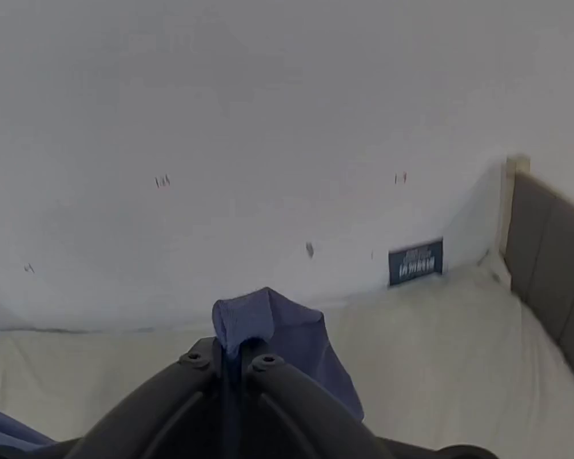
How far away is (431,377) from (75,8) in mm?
1194

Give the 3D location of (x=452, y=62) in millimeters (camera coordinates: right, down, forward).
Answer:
(453, -417, 719)

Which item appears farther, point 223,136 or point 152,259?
point 152,259

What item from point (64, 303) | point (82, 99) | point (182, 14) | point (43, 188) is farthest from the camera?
point (64, 303)

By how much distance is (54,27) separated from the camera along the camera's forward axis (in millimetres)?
557

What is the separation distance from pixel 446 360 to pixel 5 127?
128.9 cm

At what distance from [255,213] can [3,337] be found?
1.157 meters

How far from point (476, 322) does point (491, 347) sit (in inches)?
3.64

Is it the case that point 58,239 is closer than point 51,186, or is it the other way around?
point 51,186

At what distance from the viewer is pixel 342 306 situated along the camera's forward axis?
2.999 feet

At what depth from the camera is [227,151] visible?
0.763 meters

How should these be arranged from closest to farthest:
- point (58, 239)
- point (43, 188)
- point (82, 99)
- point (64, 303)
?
point (82, 99) → point (43, 188) → point (58, 239) → point (64, 303)

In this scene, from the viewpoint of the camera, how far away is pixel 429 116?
777 mm

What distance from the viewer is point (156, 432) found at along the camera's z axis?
0.199 ft

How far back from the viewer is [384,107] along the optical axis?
2.483ft

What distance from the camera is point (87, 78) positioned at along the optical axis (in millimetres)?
634

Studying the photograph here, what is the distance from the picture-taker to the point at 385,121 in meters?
0.773

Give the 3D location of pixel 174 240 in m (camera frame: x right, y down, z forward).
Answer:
(-0.305, 0.034, 0.850)

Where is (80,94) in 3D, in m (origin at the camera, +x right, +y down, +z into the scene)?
(-0.508, -0.336, 0.647)

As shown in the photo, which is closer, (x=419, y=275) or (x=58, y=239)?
(x=58, y=239)

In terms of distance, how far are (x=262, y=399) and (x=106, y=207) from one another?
2.829 feet

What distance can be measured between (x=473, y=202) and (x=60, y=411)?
1.303 metres

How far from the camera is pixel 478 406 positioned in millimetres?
526
